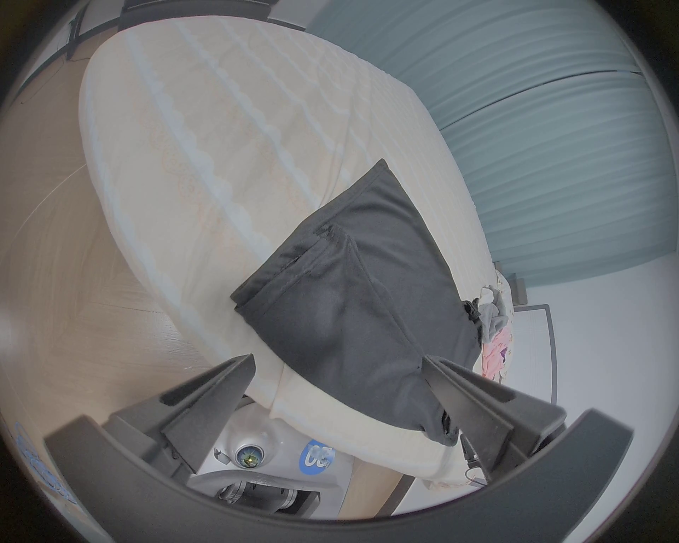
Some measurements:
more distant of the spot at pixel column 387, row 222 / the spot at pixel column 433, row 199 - The spot at pixel column 433, row 199.
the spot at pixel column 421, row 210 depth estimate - 35.0cm.
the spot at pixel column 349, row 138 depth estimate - 23.7cm.
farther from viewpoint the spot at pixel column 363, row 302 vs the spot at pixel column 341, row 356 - The spot at pixel column 363, row 302.
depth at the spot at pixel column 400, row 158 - 34.2cm.
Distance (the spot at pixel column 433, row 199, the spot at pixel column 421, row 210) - 11.4cm.
